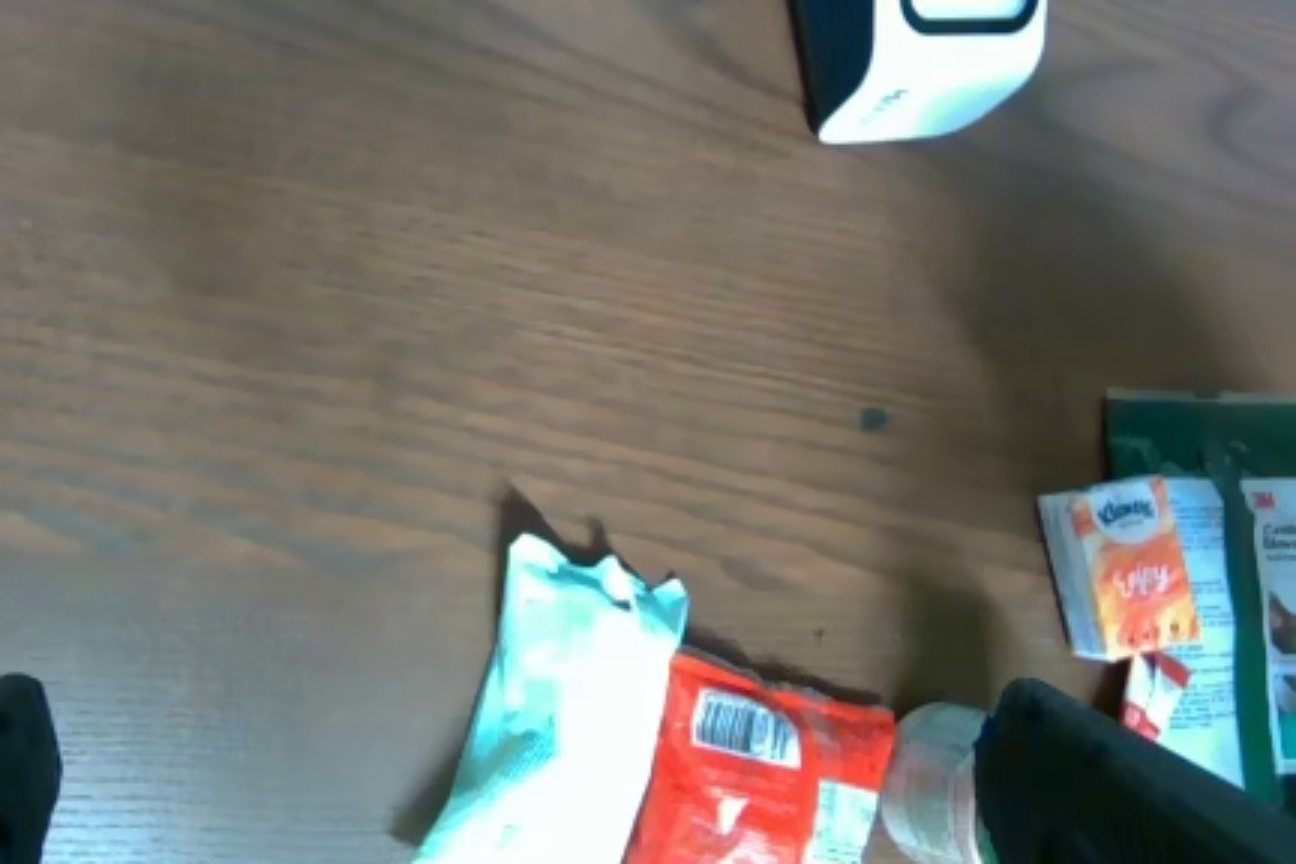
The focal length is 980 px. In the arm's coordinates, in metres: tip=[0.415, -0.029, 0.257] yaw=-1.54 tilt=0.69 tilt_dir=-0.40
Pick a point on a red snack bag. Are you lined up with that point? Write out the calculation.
Red snack bag: at (772, 757)
Where the gripper would land if lowered vertically: (257, 595)
Error right in the picture ≈ 0.187 m
Error up in the picture ≈ -0.060 m
Picture right, in the arm's axes = (cos(yaw), sin(yaw)) = (cos(-1.54), sin(-1.54)) = (0.031, -1.000)
Picture up, in the arm's axes = (-sin(yaw), cos(yaw)) = (1.000, 0.031)
Move = error right × picture right + error up × picture up = 0.187 × (0.031, -1.000) + (-0.060) × (1.000, 0.031) = (-0.054, -0.189) m
New position = tip + move = (0.415, -0.029) + (-0.054, -0.189) = (0.361, -0.218) m
Length of the move = √((-0.054)² + (-0.189)²) = 0.197 m
Lined up (within 0.02 m)? 0.197 ≥ 0.02, so no
